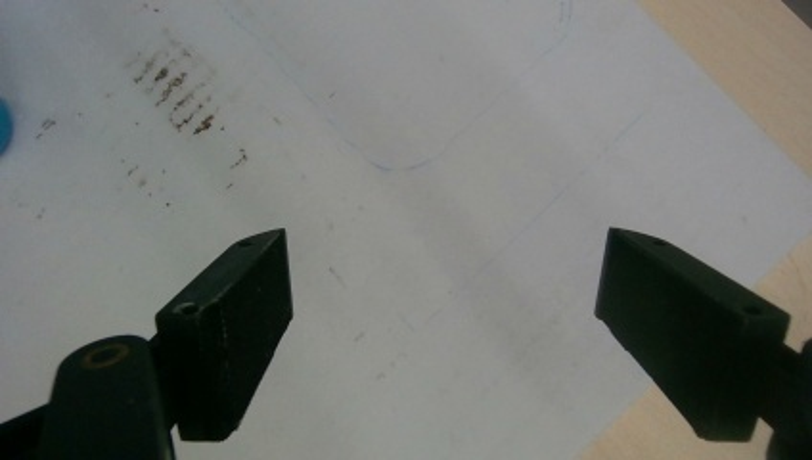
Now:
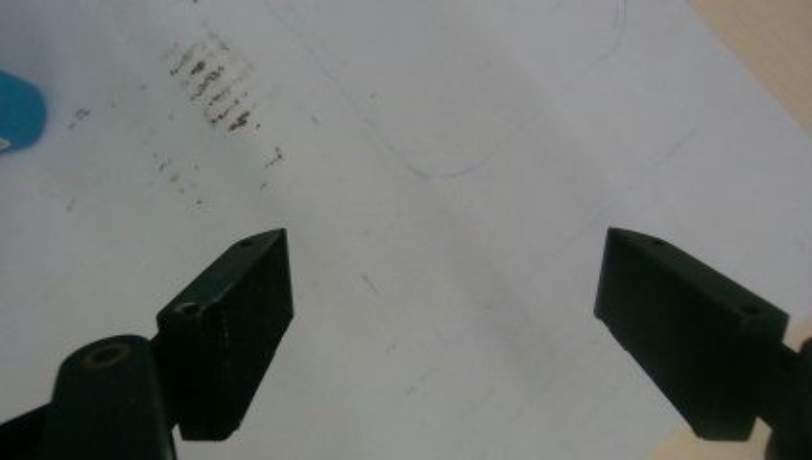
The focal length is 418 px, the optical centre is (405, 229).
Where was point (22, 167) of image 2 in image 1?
out of view
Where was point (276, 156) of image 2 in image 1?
[241, 156]
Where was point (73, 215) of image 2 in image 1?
[44, 223]
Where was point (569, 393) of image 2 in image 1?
[533, 372]
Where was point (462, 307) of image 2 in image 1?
[427, 294]
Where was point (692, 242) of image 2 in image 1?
[643, 221]
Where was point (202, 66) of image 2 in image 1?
[165, 72]
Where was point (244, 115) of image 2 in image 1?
[208, 119]
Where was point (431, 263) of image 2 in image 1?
[395, 253]
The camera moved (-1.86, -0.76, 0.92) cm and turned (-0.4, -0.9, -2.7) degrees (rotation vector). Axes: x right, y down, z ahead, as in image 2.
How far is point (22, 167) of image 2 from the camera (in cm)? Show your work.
Match in image 1: out of view, so can't triangulate
Estimated depth ~ 26.3 cm
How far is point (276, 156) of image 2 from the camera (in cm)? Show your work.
Match in image 1: (241, 156)
Lens distortion: small
With the camera's turn undone = (241, 156) rotated by (0.4, 0.9, 2.7) degrees = (252, 146)
Disparity in x = 252 - 276 = -24 px
Pixels from centre = 252 - 405 = -153 px
Depth = (focal length * move right - pixels from centre * move ahead) / disparity = (418 * (-1.86) - (-153) * 0.92) / (-24) = (-777.48 - (-140.76)) / (-24) = -636.72 / (-24) = 26.5 cm
